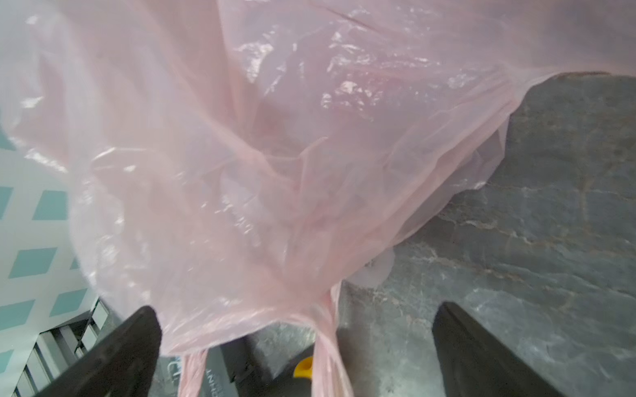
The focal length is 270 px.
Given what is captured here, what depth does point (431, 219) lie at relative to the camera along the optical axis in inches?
6.01

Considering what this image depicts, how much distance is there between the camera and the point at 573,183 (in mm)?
135

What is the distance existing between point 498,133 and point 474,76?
0.113 ft

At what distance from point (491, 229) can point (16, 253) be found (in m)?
0.368

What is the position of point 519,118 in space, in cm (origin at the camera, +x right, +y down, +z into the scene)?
(9.7, -3.7, 14.1)

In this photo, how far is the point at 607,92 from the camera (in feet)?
0.431

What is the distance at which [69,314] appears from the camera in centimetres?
30.5

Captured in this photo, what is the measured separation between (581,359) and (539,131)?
0.096 m

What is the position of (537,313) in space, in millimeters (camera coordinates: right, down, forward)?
(99, 49, 138)

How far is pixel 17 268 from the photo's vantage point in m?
0.233

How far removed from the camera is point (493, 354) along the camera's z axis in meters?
0.079

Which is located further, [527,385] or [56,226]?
[56,226]

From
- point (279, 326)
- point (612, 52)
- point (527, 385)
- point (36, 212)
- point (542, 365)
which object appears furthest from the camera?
point (36, 212)

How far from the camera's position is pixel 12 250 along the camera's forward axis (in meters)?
0.221

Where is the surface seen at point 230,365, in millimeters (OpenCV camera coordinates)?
(-58, 101, 177)

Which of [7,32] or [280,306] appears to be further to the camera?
[7,32]

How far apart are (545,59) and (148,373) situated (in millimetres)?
186

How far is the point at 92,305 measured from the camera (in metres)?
0.323

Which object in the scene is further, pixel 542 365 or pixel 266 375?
pixel 266 375

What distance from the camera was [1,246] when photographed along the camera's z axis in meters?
0.213

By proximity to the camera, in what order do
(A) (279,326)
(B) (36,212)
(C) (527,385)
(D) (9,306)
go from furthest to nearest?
(D) (9,306) > (B) (36,212) > (A) (279,326) > (C) (527,385)

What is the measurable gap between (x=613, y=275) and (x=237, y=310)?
0.533ft

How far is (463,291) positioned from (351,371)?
0.245 feet
